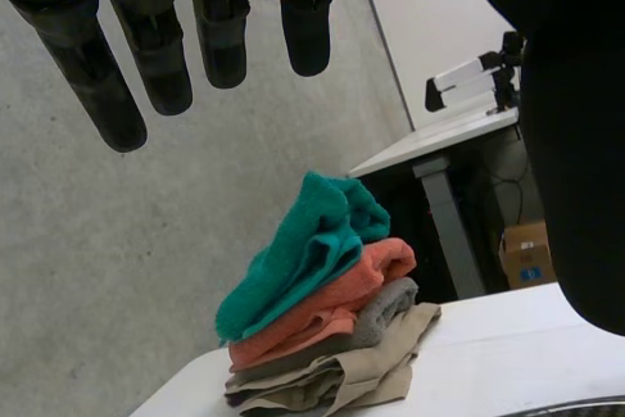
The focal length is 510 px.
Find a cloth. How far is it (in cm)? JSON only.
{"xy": [335, 216], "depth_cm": 49.7}
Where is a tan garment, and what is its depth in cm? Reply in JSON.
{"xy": [289, 403], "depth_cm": 55.9}
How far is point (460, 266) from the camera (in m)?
1.713
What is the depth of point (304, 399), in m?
0.556
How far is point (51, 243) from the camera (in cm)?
73.5
